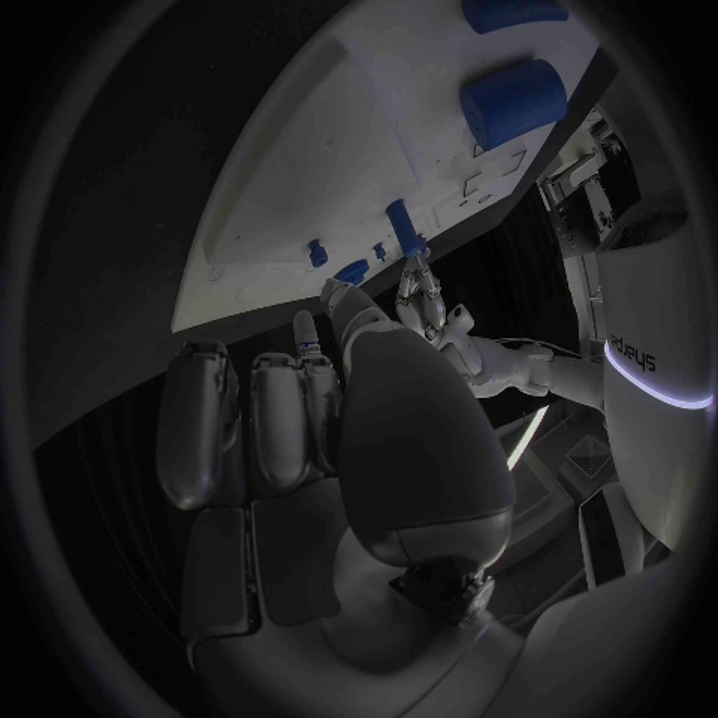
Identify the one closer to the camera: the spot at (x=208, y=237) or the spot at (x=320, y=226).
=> spot at (x=208, y=237)
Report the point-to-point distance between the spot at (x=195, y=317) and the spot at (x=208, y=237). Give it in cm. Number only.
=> 10.8
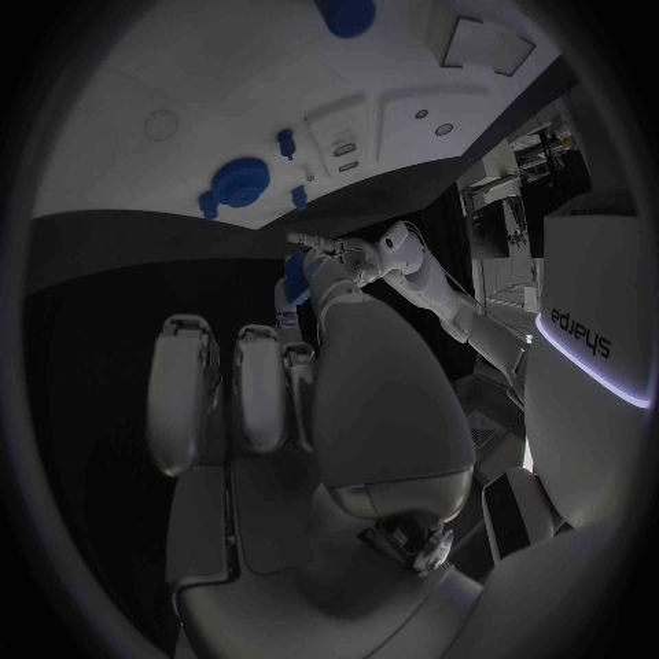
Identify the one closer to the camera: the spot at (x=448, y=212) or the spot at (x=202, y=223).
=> spot at (x=202, y=223)
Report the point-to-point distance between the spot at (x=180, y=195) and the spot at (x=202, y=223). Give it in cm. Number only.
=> 8.0
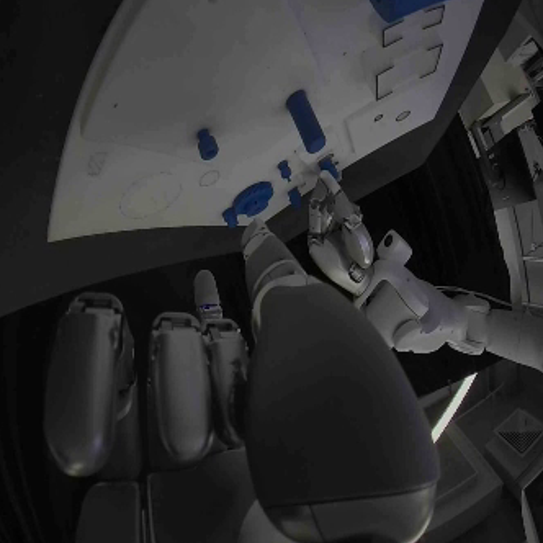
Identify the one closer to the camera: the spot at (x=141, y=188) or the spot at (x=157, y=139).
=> spot at (x=157, y=139)
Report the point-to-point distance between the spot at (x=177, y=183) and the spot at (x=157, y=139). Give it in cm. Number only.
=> 8.0
